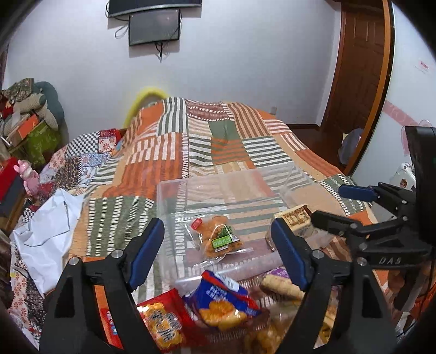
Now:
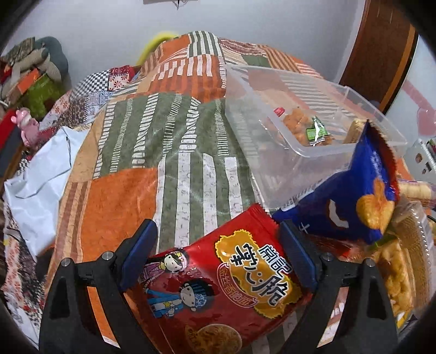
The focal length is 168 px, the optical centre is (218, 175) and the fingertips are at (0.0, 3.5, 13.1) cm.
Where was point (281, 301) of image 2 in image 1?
[169, 341]
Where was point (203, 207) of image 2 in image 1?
[146, 285]
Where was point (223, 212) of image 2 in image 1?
[158, 289]
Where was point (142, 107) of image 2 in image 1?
[112, 208]
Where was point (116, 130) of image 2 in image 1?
[97, 224]
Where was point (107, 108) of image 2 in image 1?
[90, 203]
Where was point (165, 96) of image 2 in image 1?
[127, 200]
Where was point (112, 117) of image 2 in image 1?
[94, 211]
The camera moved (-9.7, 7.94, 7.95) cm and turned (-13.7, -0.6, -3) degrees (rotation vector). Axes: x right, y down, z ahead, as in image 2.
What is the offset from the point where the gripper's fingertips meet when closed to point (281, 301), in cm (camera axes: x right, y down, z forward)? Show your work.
In image 1: (169, 341)
Lens distortion: too large to triangulate
Depth ≈ 6.9 cm
Right of the camera ≈ 3.5 cm
Down from the camera ≈ 7.1 cm
Offset = (right, down, depth) − fingertips = (3.5, 7.1, 6.9) − (0.0, 3.5, 13.1) = (3.5, 3.6, -6.2) cm
Is that point where the fingertips would close? no
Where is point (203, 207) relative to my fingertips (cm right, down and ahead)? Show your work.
In image 1: (146, 285)
Lens distortion: too large to triangulate
Depth ≈ 14.2 cm
Right of the camera = (x − centre x) × depth / focal length = (203 − 218) × 14.2 / 168 = -1.3 cm
Down from the camera = (y − centre y) × depth / focal length = (207 − 175) × 14.2 / 168 = 2.7 cm
Offset = (right, down, depth) − fingertips = (-1.3, 2.7, 14.2) − (0.0, 3.5, 13.1) = (-1.3, -0.8, 1.1) cm
Is that point where the fingertips would close? maybe
